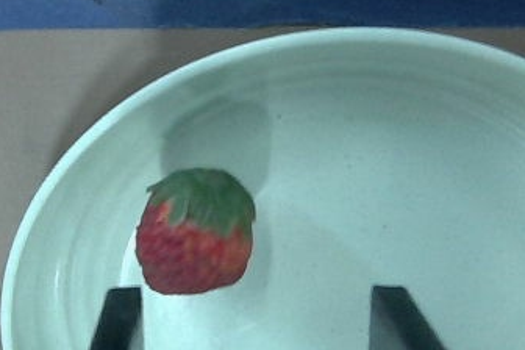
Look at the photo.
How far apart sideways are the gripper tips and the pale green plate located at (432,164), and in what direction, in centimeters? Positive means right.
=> 4.9
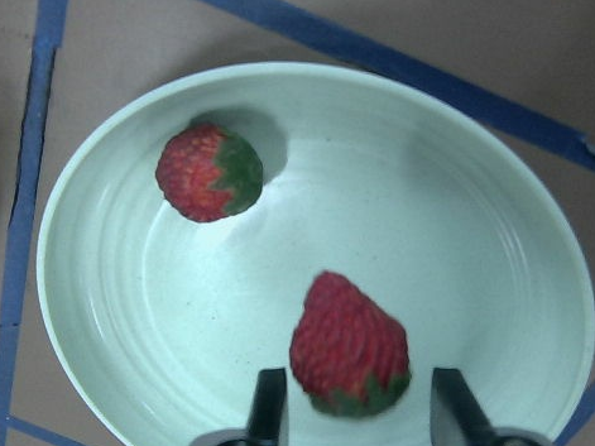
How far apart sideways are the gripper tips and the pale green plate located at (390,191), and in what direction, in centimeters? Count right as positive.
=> 1.1
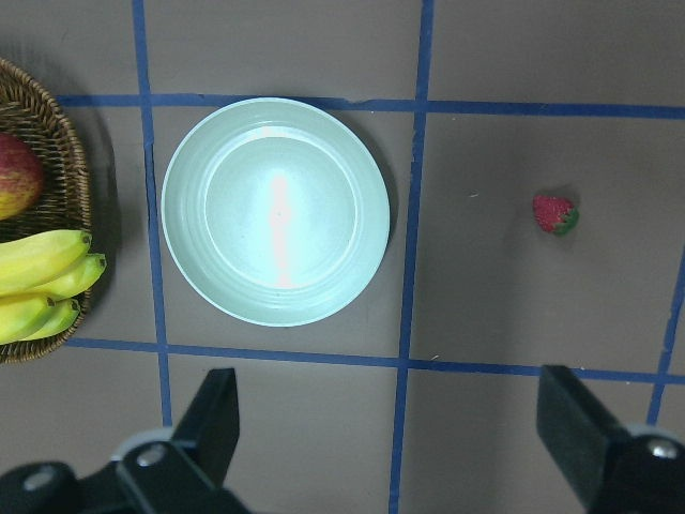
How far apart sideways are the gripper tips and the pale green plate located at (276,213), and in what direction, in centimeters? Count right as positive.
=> -8.4
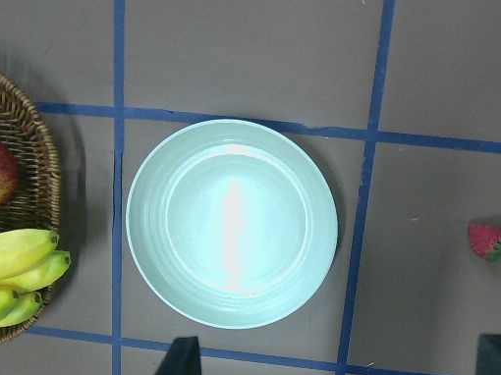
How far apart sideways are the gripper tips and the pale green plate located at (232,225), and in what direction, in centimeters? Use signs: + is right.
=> -8.8
